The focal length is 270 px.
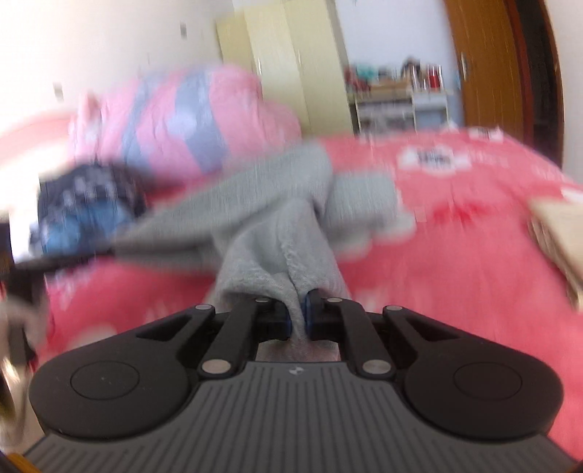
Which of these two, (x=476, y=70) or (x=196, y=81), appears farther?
(x=476, y=70)

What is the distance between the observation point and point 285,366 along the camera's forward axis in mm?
62

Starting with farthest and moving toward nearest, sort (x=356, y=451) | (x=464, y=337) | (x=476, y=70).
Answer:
(x=476, y=70) → (x=464, y=337) → (x=356, y=451)

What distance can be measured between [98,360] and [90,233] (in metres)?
0.660

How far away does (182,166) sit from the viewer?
874 mm

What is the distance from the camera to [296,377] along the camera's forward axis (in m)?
0.057

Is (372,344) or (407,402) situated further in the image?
(372,344)

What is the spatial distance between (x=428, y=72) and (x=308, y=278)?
8.304 ft

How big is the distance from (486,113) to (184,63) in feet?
8.925

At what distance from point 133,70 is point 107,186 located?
142.2 cm

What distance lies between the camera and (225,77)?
3.165ft

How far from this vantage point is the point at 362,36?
6.421 feet

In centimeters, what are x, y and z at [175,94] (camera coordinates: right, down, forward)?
(-48.8, -56.7, 89.8)

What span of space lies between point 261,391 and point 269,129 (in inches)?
42.46

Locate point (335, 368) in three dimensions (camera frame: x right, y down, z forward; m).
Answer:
(0.009, 0.033, 0.061)

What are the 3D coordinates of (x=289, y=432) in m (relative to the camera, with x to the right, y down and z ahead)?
(-0.001, 0.036, 0.041)

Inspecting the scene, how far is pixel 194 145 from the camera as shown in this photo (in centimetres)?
86.9

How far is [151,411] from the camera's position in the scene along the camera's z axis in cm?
4.1

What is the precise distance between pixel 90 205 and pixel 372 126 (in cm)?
201.0

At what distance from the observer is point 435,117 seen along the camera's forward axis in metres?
1.901

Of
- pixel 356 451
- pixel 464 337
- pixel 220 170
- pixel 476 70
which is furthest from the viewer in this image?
pixel 476 70

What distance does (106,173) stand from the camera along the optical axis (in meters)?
0.676
